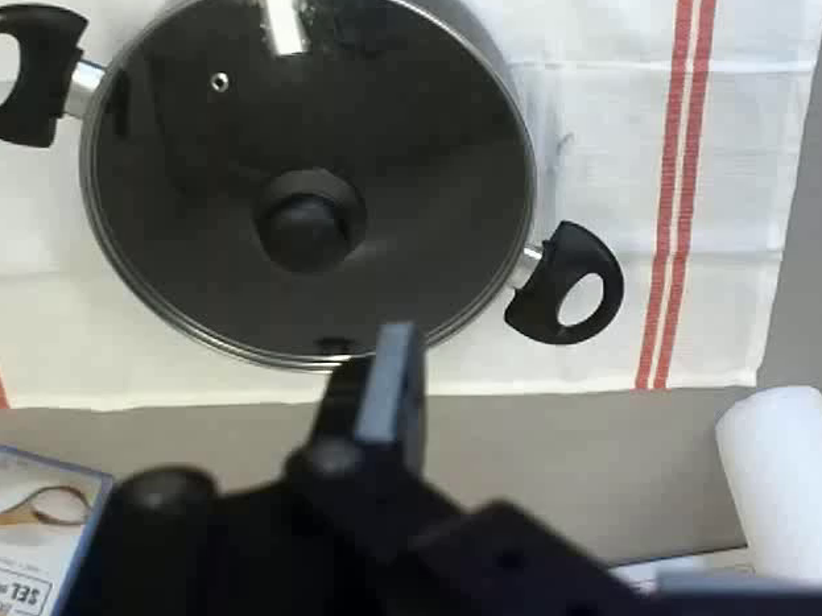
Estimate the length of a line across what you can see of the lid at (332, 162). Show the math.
True size: about 24.8 cm
Opposite edges: (92, 219), (519, 119)
Size in pixels = sqrt((519 - 92)^2 + (219 - 119)^2) = 439 px
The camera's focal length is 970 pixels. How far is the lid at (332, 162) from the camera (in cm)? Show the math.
Depth = focal length * true size / size in pixels = 970 * 24.8 / 439 = 54.8 cm
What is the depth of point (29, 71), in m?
0.498
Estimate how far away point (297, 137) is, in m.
0.503
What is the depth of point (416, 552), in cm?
9.3
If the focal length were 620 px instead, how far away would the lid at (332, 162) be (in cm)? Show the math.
Depth = focal length * true size / size in pixels = 620 * 24.8 / 439 = 35.0 cm
